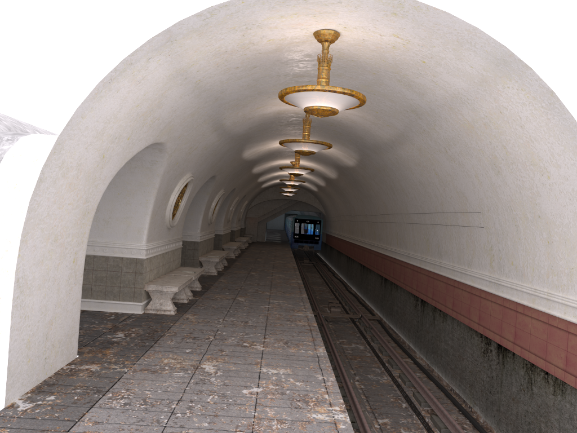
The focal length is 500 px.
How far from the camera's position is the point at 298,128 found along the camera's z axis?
11918mm

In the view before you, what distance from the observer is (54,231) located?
16.9ft

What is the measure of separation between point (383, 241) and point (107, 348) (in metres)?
10.3

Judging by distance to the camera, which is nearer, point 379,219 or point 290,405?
point 290,405

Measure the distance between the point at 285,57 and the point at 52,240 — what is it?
3.61 m

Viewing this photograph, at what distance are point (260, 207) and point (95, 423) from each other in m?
30.1

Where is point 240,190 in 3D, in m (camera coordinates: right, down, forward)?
(-2.06, -1.13, 21.64)

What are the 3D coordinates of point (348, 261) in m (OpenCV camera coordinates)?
(2.81, 2.10, 23.41)

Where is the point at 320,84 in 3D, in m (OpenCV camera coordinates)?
(0.36, -1.50, 5.66)

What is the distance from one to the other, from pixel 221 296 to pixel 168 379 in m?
5.74

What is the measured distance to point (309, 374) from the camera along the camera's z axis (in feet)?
20.0

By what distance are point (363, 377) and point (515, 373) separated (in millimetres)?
3552

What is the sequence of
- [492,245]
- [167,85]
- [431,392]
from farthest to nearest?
[431,392], [492,245], [167,85]

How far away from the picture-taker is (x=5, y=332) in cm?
612

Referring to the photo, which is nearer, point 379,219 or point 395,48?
point 395,48

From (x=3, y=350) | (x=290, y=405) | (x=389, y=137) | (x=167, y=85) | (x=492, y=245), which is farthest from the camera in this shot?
(x=389, y=137)

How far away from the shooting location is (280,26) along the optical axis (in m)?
5.42

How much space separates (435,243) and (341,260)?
52.3 feet

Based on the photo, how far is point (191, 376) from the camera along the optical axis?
5.67m

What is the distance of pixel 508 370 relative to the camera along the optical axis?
7.02 m

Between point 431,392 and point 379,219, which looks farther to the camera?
point 379,219

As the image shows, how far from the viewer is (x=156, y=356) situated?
6.35 m

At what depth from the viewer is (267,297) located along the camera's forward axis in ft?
37.9
